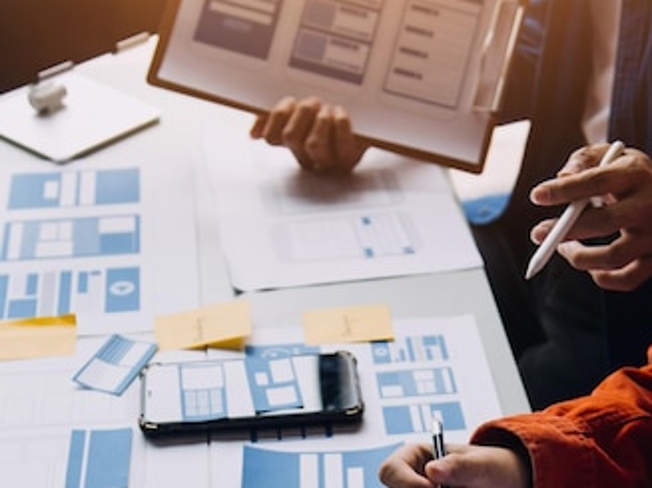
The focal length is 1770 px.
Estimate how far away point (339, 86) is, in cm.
143.7
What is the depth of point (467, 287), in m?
1.336
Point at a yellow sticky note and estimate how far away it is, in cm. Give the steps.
Pixel: (206, 327)
Endpoints: (156, 335), (250, 319)
Size in pixels = √((250 − 156)² + (335 − 319)²) = 95 px
Actual size ≈ 6.9 cm
Distance = focal length × actual size ÷ size in pixels = 1770 × 6.9 ÷ 95 = 128.6 cm
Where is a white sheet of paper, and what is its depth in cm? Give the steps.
Pixel: (331, 218)
Endpoints: (216, 202), (471, 238)
Size in pixels = √((471 − 216)² + (238 − 202)²) = 258 px
Actual size ≈ 20.4 cm
Distance = focal length × actual size ÷ size in pixels = 1770 × 20.4 ÷ 258 = 140.0 cm
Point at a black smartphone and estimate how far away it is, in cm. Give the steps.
Pixel: (250, 393)
Endpoints: (142, 401), (359, 385)
Size in pixels = √((359 − 142)² + (401 − 385)²) = 218 px
Actual size ≈ 15.1 cm
Distance = focal length × actual size ÷ size in pixels = 1770 × 15.1 ÷ 218 = 122.6 cm
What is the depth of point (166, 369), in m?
1.248
